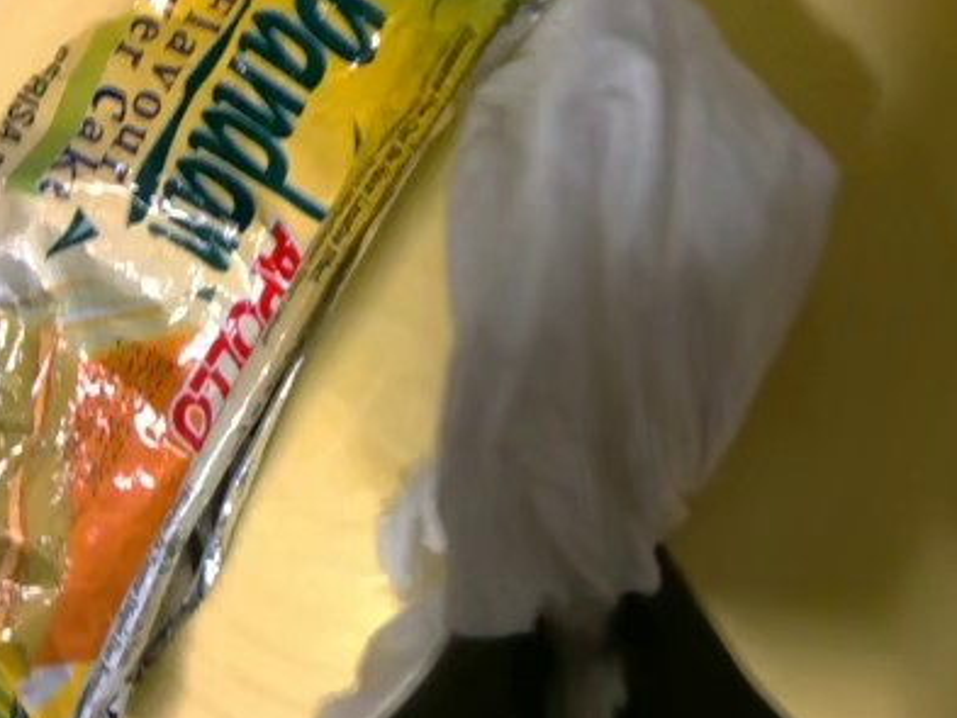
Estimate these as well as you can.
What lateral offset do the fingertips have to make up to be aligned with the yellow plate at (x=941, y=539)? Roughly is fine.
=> 5 cm right
